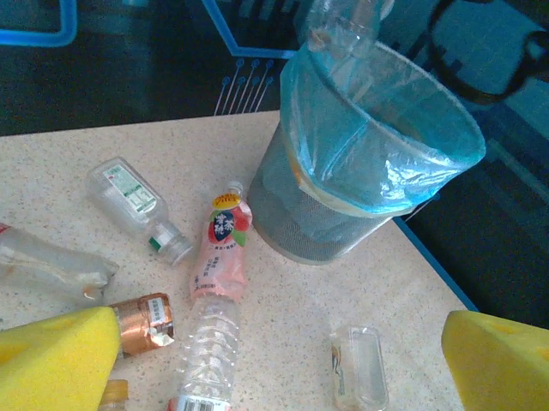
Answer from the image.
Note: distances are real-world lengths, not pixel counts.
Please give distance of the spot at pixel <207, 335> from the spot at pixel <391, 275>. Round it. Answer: 39cm
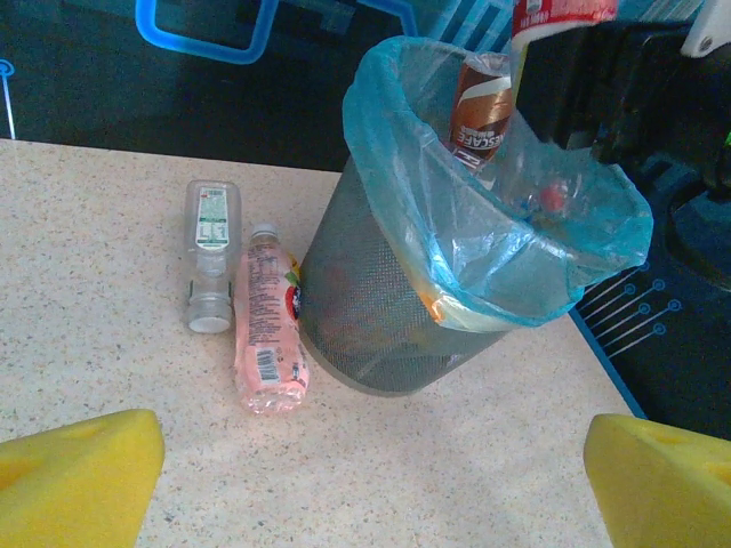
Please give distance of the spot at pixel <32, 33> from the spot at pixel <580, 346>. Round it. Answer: 80cm
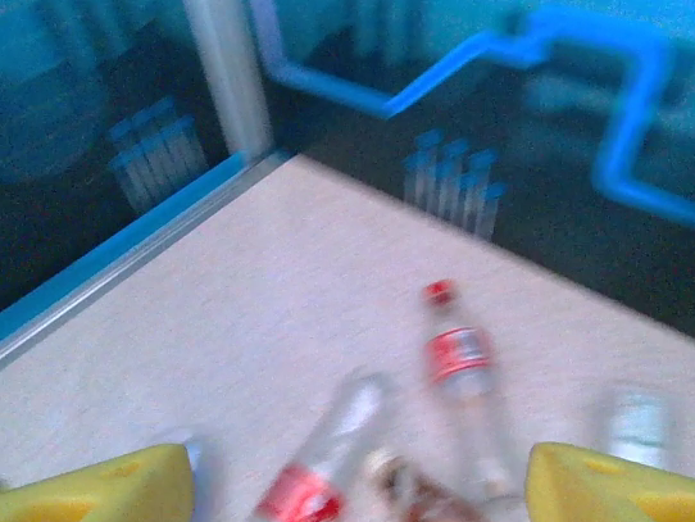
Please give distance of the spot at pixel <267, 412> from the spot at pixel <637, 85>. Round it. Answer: 46cm
